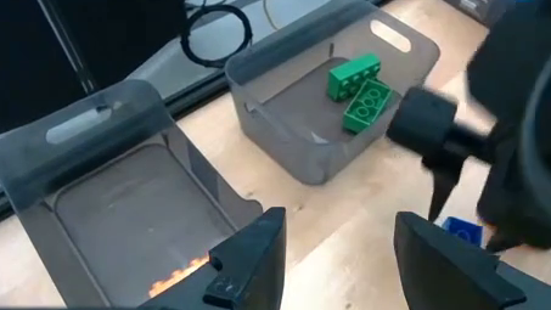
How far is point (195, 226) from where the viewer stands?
0.374 meters

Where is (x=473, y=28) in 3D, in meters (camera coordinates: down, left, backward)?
(-0.186, -0.291, -0.560)

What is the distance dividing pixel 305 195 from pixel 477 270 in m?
0.328

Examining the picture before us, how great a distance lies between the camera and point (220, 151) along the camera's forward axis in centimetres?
42.5

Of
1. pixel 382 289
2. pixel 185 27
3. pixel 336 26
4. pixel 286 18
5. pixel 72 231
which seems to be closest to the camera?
pixel 382 289

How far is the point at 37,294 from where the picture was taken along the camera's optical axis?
0.341 meters

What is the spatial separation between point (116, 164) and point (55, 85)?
1.219 metres

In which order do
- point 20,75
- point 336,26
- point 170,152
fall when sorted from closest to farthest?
1. point 170,152
2. point 336,26
3. point 20,75

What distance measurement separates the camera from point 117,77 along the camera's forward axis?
5.244 feet

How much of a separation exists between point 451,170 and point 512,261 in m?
0.152

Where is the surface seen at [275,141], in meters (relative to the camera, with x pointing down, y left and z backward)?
(-0.013, -0.001, -0.382)

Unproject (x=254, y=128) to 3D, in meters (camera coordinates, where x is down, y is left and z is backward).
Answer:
(-0.027, 0.020, -0.403)

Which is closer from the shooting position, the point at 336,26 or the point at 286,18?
the point at 336,26

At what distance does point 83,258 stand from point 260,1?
183.4 cm

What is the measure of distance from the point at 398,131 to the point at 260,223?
0.200 metres

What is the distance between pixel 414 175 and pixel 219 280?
0.373m

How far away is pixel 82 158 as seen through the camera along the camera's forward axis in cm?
39.0

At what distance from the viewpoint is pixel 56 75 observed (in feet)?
4.649

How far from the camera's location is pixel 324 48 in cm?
48.6

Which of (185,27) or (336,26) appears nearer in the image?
(336,26)

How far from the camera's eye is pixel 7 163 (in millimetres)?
331

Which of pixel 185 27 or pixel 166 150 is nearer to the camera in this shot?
pixel 166 150

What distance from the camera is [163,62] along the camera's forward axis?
5.593ft
